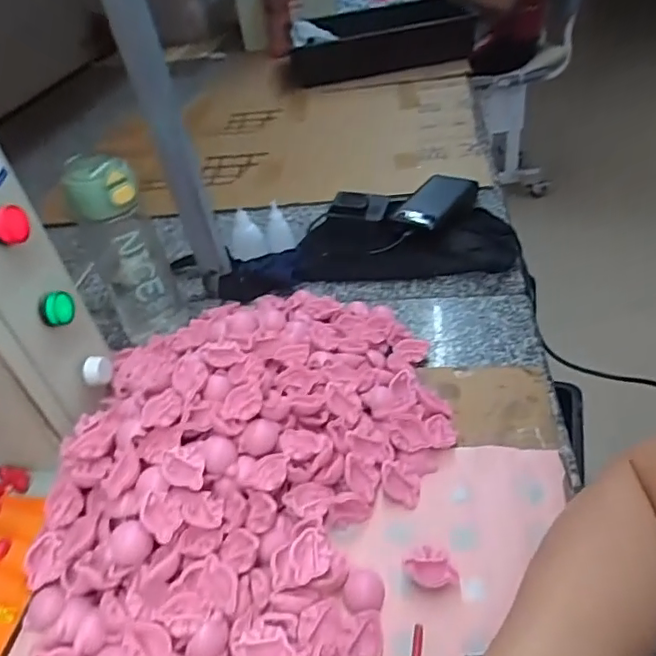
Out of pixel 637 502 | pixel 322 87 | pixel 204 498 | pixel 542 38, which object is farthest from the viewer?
pixel 542 38

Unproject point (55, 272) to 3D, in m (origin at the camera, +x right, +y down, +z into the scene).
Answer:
(-0.222, -0.045, 0.460)

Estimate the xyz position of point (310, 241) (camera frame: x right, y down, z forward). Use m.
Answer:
(-0.022, -0.110, 0.715)

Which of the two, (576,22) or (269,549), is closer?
(269,549)

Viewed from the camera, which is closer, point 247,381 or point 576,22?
point 247,381

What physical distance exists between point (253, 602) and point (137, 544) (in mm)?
87

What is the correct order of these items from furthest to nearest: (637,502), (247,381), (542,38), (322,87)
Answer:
(542,38) → (322,87) → (247,381) → (637,502)

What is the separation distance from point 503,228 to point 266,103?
0.596 m

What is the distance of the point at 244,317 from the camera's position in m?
0.510

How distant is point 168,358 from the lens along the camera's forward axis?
1.668 feet

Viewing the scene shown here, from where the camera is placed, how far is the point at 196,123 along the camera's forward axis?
3.390 ft

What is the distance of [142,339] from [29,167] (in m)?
0.972

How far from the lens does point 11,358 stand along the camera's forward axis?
1.376ft

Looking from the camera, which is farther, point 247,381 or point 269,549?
point 247,381

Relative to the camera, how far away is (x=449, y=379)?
52.3 centimetres

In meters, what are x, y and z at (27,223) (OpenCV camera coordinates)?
(-0.221, -0.077, 0.416)

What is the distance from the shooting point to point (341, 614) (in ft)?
1.207

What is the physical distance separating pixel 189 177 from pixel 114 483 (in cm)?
34.9

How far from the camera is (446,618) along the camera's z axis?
1.186 feet

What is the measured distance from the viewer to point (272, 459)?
0.424m

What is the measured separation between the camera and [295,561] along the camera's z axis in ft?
1.260

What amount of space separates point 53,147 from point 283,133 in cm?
64.5

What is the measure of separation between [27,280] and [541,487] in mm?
423
